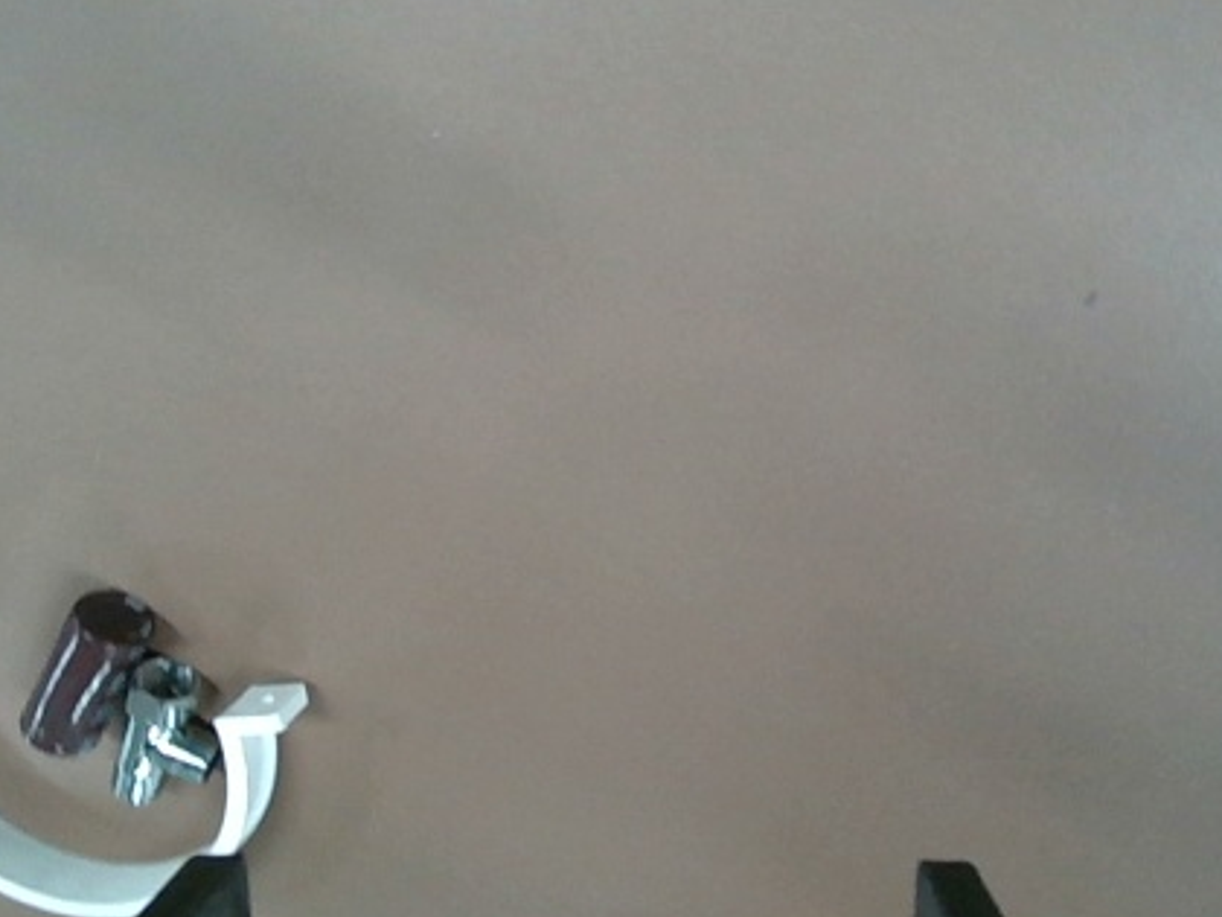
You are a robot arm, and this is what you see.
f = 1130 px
[INFO] length of the maroon cylinder: 6.8 cm
[INFO] the maroon cylinder aperture needed: 2.8 cm
[INFO] viewer distance to the maroon cylinder: 40.6 cm
